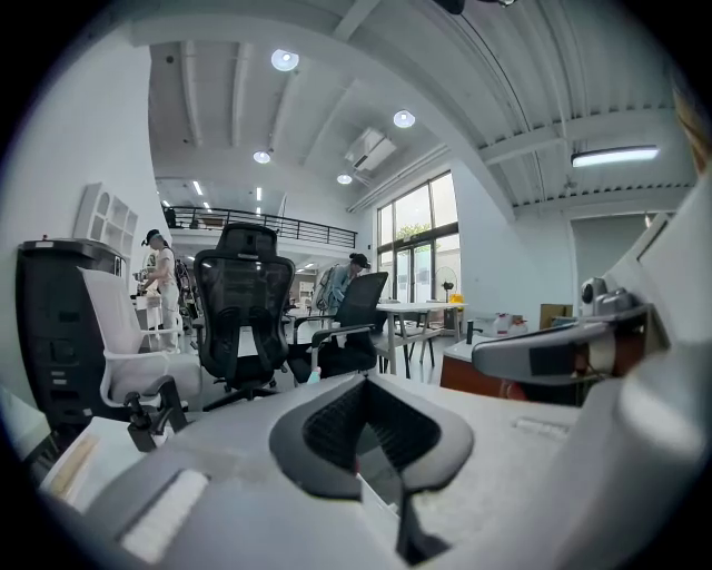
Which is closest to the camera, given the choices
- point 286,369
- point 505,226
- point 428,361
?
point 286,369

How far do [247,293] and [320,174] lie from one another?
6198 mm

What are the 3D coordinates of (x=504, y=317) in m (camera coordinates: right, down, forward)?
(2.359, 0.473, 2.224)

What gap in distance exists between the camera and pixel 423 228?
4.314 meters

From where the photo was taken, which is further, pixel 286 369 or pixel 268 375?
pixel 286 369

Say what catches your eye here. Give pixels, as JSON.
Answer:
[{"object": "bottle", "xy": [315, 376]}]

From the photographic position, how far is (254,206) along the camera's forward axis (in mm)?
4856

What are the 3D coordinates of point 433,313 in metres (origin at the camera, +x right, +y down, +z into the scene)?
(1.695, 0.567, 3.676)

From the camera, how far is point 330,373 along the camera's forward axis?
785 millimetres

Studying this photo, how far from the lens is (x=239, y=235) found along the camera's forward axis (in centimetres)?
68.3

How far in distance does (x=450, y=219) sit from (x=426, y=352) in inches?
126.76

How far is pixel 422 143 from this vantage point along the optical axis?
338.1 cm

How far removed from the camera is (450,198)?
3596 mm

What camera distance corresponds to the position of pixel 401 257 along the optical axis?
16.503 ft

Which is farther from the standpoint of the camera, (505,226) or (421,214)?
(421,214)

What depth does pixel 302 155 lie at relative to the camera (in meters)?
4.517

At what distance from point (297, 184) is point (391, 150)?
324.1 cm

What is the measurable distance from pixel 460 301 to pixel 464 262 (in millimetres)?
846
